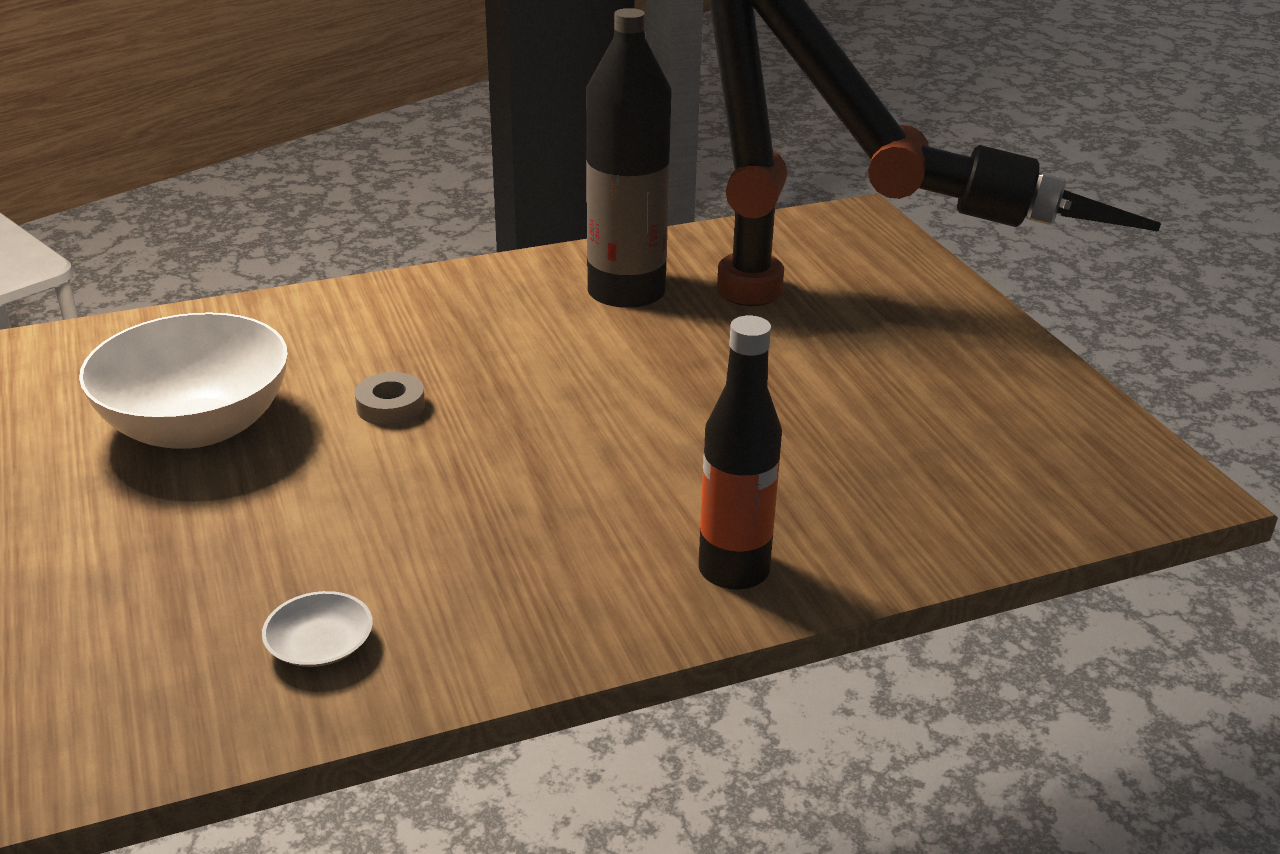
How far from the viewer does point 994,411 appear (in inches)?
53.81

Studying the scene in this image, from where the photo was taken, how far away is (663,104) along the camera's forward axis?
141.8 centimetres

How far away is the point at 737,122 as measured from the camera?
1.436 meters

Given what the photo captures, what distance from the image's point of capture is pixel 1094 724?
2.288 meters

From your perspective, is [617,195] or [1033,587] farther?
[617,195]

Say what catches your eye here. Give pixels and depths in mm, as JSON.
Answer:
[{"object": "bowl", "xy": [186, 378], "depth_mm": 1367}, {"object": "bottle", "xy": [627, 169], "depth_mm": 1438}]

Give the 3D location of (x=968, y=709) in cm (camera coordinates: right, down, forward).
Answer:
(54.5, 46.9, 231.2)

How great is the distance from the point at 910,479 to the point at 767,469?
0.794 ft

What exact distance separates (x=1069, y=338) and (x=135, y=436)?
257.0 cm

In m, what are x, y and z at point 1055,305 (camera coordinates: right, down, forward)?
(1.035, -0.303, 3.471)

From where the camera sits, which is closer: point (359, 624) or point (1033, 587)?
point (359, 624)

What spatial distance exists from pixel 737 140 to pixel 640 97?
0.383 ft

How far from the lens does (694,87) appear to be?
307.5cm

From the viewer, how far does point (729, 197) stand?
147.3 cm

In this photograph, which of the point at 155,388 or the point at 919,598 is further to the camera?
the point at 155,388

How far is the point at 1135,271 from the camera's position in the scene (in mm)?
3630

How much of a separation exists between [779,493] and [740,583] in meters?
0.139

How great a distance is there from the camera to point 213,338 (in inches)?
54.05
